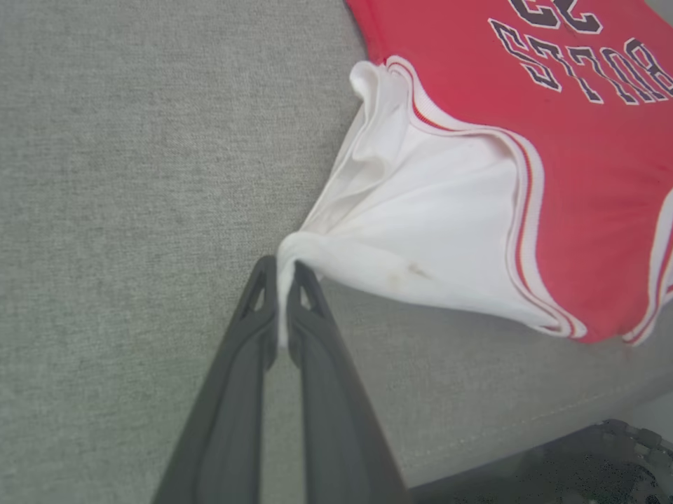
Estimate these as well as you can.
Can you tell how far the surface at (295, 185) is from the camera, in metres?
0.160 m.
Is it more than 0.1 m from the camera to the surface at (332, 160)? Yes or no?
Yes.
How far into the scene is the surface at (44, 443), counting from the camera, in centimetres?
11.1 cm.
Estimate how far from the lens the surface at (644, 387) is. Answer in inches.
8.3 in.
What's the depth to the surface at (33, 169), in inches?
5.0 in.
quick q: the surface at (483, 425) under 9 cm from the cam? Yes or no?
No.
